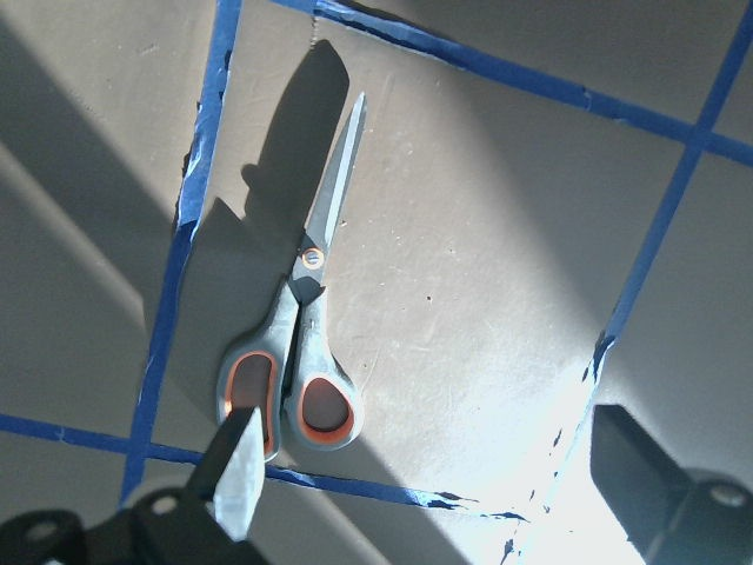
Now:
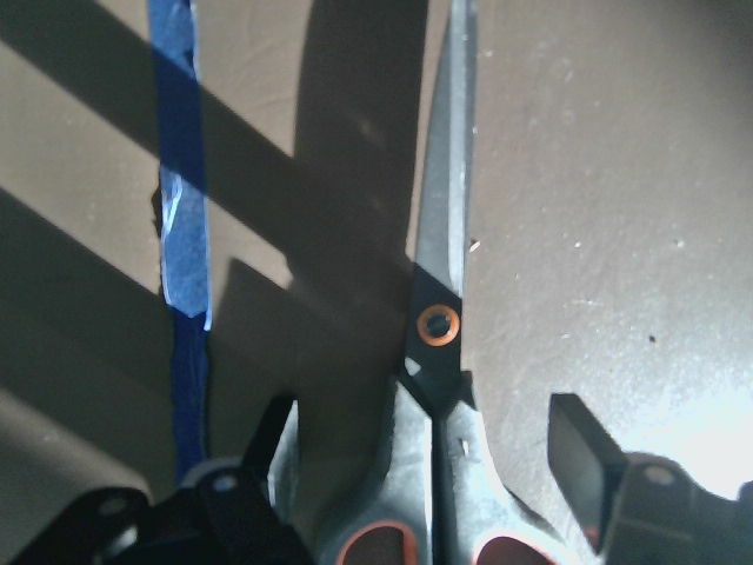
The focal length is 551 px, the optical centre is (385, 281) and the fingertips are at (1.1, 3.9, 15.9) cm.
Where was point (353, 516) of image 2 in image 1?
[247, 344]
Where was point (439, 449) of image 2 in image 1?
[299, 322]
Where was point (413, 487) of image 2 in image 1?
[281, 338]
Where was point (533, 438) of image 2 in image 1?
[354, 334]
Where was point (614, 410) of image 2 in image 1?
[400, 330]
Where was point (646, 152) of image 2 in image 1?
[443, 200]
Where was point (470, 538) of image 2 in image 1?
[304, 373]
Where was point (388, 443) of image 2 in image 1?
[274, 311]
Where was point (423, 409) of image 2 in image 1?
[296, 299]
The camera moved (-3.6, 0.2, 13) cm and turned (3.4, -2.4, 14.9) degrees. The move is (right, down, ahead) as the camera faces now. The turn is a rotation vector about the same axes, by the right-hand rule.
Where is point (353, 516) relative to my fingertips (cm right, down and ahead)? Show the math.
Match in image 1: (247, 344)
Lens distortion: small
With the camera's turn undone = (247, 344) rotated by (-3.4, 2.4, -14.9) degrees = (295, 407)
Parallax in y = 407 - 516 = -109 px
Pixels from centre = 407 - 281 = 126 px
Depth = (focal length * move down - pixels from centre * move ahead) / parallax = (551 * 0.2 - 126 * 13) / (-109) = (110.2 - 1638) / (-109) = -1527.8 / (-109) = 14.0 cm
Right of the camera = (x - centre x) * depth / focal length = (353 - 385) * 14.0 / 551 = -0.8 cm
Down from the camera = (y - centre y) * depth / focal length = (516 - 281) * 14.0 / 551 = 6.0 cm
From the fingertips = (right, down, depth) - fingertips = (-0.8, 6.0, 14.0) - (1.1, 3.9, 15.9) = (-1.9, 2.1, -1.9) cm
Would closing now pinch that exact spot? maybe
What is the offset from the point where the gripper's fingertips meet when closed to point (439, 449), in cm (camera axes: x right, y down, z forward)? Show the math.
Match in image 1: (299, 322)
Lens distortion: small
With the camera's turn undone = (299, 322) rotated by (-3.4, 2.4, -14.9) degrees = (339, 372)
Parallax in x = 339 - 439 = -100 px
Pixels from centre = 339 - 385 = -46 px
Depth = (focal length * move right - pixels from centre * move ahead) / parallax = (551 * (-3.6) - (-46) * 13) / (-100) = (-1983.6 - (-598)) / (-100) = -1385.6 / (-100) = 13.9 cm
Right of the camera = (x - centre x) * depth / focal length = (439 - 385) * 13.9 / 551 = 1.4 cm
Down from the camera = (y - centre y) * depth / focal length = (449 - 281) * 13.9 / 551 = 4.2 cm
From the fingertips = (right, down, depth) - fingertips = (1.4, 4.2, 13.9) - (1.1, 3.9, 15.9) = (0.3, 0.3, -2.0) cm
Would closing now pinch that exact spot? yes
